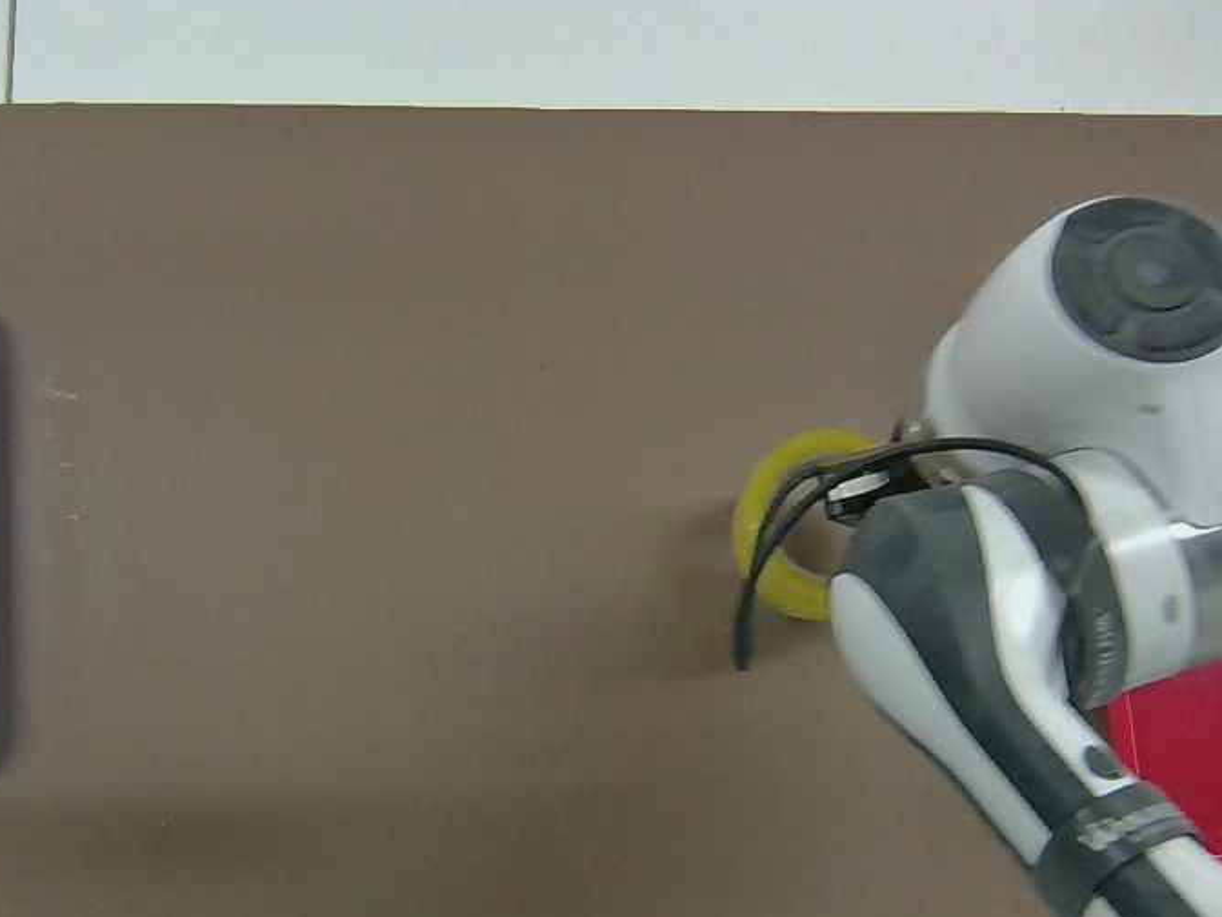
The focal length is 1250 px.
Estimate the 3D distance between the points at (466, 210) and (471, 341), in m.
0.096
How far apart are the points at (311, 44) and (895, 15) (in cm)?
42.8
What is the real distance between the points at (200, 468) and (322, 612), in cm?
13.6
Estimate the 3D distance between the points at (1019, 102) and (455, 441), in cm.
47.7
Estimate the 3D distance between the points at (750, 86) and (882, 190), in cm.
12.3
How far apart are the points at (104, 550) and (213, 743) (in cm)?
15.6
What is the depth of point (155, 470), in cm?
87.5
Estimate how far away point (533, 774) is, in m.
0.846
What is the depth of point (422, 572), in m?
0.864
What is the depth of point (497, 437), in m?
0.876
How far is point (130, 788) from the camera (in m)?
0.847
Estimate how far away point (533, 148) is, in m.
0.891
